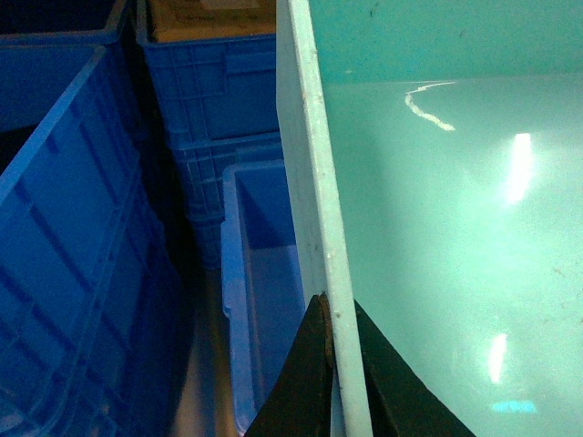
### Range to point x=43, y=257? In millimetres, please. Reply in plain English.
The estimated depth of point x=43, y=257 from the camera is 314mm.

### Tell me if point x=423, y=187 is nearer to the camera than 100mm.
No

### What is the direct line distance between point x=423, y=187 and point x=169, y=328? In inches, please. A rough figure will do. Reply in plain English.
Between point x=423, y=187 and point x=169, y=328, the distance is 23in.

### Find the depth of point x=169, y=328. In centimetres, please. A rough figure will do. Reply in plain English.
The distance between the lens and point x=169, y=328 is 65cm.

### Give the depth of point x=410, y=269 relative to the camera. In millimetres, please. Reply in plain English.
The estimated depth of point x=410, y=269 from the camera is 170mm.

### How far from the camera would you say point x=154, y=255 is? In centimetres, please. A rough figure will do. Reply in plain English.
The estimated depth of point x=154, y=255 from the camera is 60cm.

